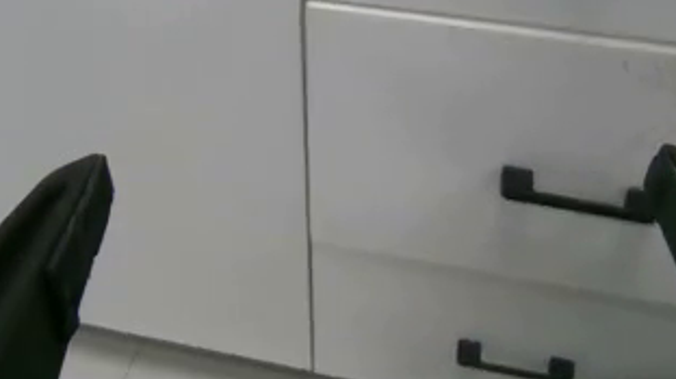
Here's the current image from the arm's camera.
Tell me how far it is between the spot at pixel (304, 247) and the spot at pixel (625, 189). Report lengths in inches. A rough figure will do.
Approximately 10 inches.

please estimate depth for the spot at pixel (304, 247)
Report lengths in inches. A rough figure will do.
Approximately 23 inches.

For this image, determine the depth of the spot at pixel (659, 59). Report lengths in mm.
Approximately 405 millimeters.

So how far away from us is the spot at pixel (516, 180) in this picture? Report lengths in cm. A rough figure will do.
Approximately 47 centimeters.

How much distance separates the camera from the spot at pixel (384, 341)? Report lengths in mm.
Approximately 649 millimeters.

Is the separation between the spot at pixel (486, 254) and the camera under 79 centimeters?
Yes.

